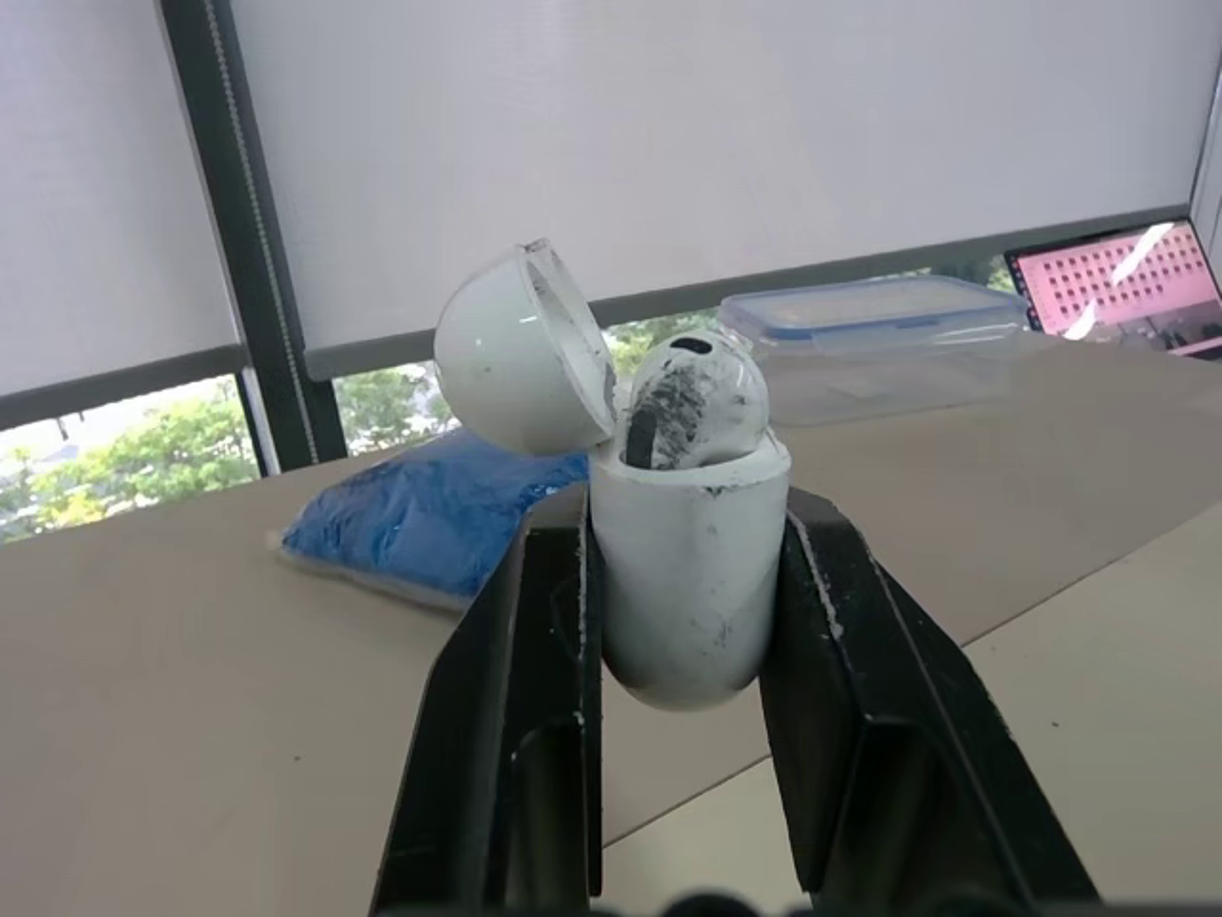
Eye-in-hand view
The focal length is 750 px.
Measure the width of the earbud near <697, 415> from the image.
About 0.013 m
At what distance from the camera does the earbud near <697, 415> appear?
About 0.068 m
